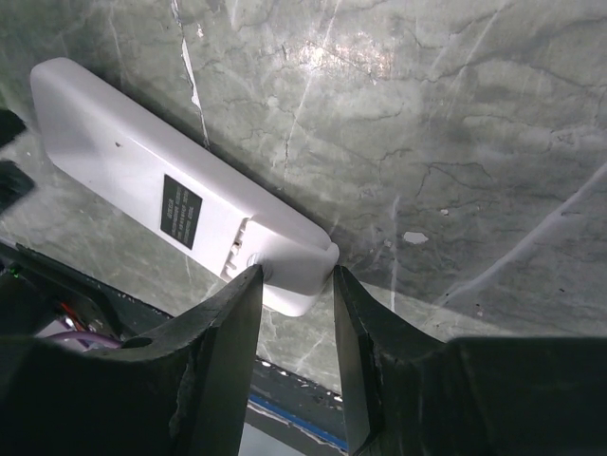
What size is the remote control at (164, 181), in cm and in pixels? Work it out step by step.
Real size ~ 13.8 cm
Edge pixels: (31, 91), (323, 288)
Size in pixels = sqrt((323 - 31)**2 + (288 - 91)**2) = 352 px
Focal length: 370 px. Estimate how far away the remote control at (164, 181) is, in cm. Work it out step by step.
Distance from the camera = focal length * real size / size in pixels = 370 * 13.8 / 352 = 14.5 cm
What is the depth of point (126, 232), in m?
0.23
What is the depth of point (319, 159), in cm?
12.6
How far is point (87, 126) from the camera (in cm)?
14.1
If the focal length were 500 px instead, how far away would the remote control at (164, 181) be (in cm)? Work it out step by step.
Distance from the camera = focal length * real size / size in pixels = 500 * 13.8 / 352 = 19.6 cm
